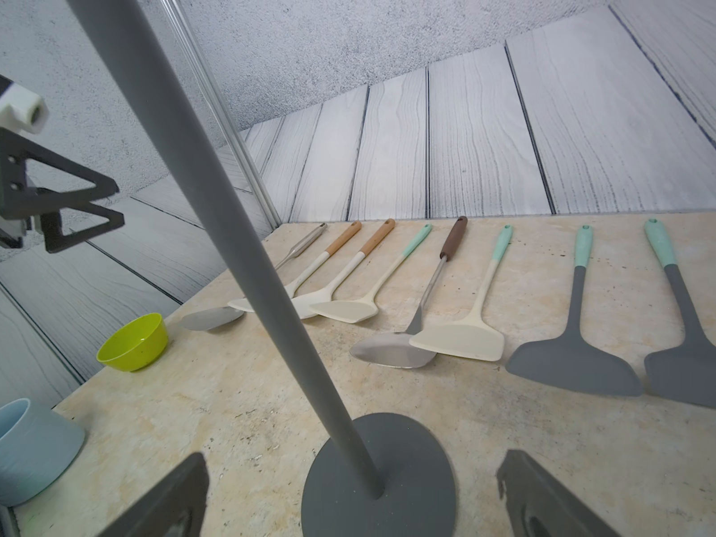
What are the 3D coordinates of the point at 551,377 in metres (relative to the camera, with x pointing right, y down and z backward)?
(0.172, 0.091, -0.262)

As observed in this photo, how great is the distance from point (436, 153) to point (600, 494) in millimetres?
518

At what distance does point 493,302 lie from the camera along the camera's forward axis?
0.372 m

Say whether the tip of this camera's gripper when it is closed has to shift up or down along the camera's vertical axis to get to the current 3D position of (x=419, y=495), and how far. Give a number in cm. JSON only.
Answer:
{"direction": "down", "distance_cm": 11.7}

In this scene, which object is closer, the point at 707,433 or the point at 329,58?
the point at 707,433

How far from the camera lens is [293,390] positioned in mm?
366

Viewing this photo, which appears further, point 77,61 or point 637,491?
point 77,61

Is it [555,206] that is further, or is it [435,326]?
[555,206]

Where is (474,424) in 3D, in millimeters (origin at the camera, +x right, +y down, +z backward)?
(106, 134, -267)

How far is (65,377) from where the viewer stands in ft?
1.863

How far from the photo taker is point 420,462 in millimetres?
255

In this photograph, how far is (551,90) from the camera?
450 mm

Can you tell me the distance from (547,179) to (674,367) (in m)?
0.335

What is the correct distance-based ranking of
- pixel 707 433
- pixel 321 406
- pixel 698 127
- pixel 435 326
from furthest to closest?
pixel 698 127, pixel 435 326, pixel 707 433, pixel 321 406

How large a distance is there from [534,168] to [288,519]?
0.560 m

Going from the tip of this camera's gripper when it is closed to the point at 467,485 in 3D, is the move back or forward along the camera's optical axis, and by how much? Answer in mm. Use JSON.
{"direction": "forward", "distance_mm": 141}

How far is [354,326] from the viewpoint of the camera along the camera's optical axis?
42.3 cm

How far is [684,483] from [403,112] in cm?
58.6

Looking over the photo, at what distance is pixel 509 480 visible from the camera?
0.277 ft

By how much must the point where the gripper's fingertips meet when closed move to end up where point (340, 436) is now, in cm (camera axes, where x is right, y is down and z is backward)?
(-1.3, 5.3, -11.1)

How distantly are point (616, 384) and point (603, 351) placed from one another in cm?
4.2

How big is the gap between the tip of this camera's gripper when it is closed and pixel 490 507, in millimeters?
196

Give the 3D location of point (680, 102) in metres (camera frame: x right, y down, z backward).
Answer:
(0.398, -0.190, -0.382)

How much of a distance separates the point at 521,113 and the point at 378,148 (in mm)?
267

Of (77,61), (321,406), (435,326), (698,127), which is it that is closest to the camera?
(321,406)

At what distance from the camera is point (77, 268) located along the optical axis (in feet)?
1.942

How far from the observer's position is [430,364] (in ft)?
1.092
